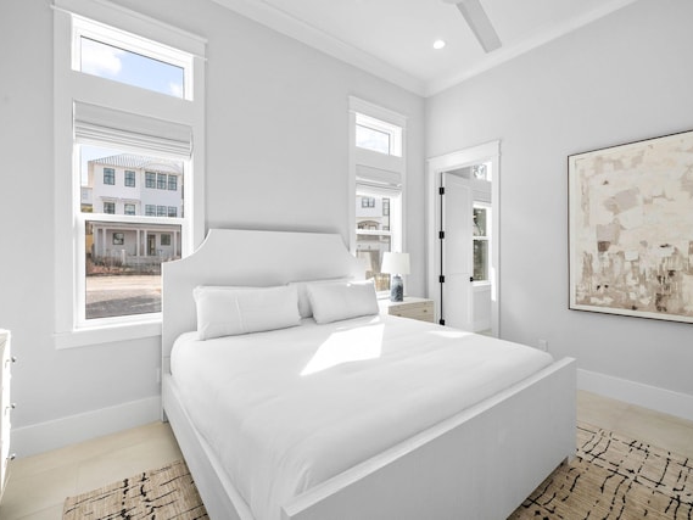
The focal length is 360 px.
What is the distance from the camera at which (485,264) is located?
550 centimetres

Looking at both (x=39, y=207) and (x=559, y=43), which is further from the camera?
(x=559, y=43)

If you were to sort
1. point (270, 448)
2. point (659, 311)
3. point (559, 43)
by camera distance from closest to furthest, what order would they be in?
point (270, 448)
point (659, 311)
point (559, 43)

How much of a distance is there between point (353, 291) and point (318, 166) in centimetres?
129

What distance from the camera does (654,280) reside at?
2.66 metres

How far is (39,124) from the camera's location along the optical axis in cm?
224

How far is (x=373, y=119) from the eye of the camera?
405 cm

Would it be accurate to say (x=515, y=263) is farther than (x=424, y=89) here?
No

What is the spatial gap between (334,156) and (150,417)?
2706mm

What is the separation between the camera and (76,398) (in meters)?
2.37

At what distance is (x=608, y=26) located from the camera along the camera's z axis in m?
2.92

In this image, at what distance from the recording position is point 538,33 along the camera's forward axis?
10.8 ft

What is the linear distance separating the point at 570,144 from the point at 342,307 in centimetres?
248

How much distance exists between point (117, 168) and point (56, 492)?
2006mm

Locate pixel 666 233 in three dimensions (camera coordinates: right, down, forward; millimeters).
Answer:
(2358, -196, 2583)

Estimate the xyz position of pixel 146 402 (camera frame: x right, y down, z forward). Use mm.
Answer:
(-1420, 1016, 2601)

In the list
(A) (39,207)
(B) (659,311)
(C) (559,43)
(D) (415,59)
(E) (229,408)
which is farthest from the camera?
(D) (415,59)

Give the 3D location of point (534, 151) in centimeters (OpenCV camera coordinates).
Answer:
(181, -104, 342)

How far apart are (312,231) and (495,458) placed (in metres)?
2.47

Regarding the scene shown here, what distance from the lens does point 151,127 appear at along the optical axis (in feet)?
8.52

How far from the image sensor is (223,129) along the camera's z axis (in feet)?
9.57

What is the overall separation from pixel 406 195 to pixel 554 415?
2.95 meters

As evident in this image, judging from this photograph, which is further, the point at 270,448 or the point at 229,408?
the point at 229,408
